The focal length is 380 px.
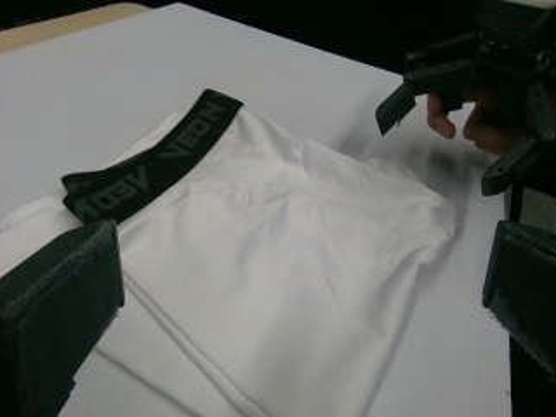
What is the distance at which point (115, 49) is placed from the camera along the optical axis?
0.422 metres

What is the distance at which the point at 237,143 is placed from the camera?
31.0cm

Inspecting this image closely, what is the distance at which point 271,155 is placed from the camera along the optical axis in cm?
31.2

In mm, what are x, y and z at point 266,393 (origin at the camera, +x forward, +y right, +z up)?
(185, -6, -91)

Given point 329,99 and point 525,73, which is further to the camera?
point 329,99

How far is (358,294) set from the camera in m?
0.239

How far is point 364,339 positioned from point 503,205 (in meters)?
0.208

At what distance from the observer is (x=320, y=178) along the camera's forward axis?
1.028 feet

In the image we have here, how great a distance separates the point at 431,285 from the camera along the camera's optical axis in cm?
25.5

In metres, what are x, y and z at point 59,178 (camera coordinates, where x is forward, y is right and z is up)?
(0.260, -0.153, 0.021)

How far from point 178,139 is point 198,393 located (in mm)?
189

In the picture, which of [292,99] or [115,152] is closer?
[115,152]

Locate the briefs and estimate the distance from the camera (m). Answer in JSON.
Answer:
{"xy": [275, 252], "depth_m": 0.250}

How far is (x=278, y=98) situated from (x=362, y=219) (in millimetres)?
183

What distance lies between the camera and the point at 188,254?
232 mm

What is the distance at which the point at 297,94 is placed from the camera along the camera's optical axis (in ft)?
1.377

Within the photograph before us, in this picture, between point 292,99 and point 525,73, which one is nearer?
point 525,73

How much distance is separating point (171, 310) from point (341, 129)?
0.254 meters
